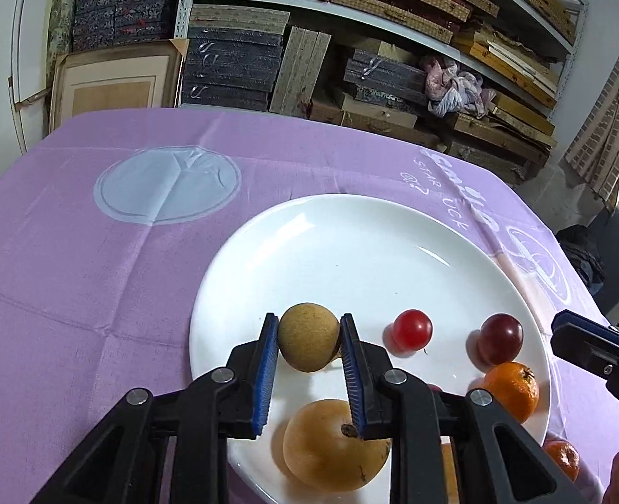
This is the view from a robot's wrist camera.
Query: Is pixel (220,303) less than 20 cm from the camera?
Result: yes
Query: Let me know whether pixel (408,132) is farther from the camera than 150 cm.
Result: no
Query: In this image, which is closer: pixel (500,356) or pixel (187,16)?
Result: pixel (500,356)
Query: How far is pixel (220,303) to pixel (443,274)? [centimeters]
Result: 19.2 cm
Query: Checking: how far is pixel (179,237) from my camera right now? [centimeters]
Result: 21.7 cm
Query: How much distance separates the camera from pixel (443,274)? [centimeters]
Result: 23.9 cm
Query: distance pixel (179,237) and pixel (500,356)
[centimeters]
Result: 26.4 cm
